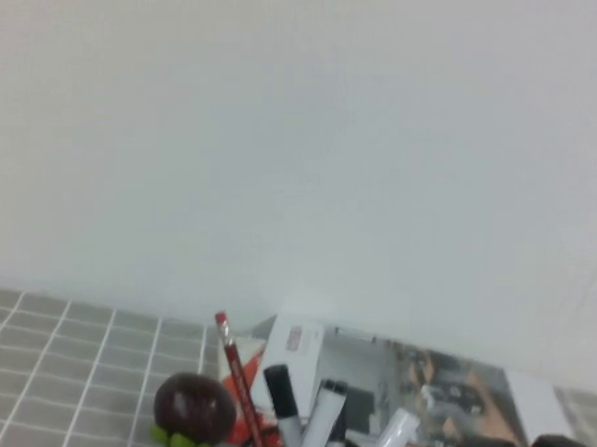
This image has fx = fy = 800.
which direction does the dark purple fruit near <195, 408> have to move sideways to be centered in the pic?
Answer: right
Suppose the fingers open to 1 inch. Is the dark purple fruit near <195, 408> too wide to slip between them? Return a boolean.
Answer: True
Given the location of the dark purple fruit near <195, 408>, what camera-frame translation (left/right, up/down, forward/back) would bring the pen near <277, 376> to it? Use inches. Positive means right and up and forward.
Answer: -2.0, -1.3, +5.1
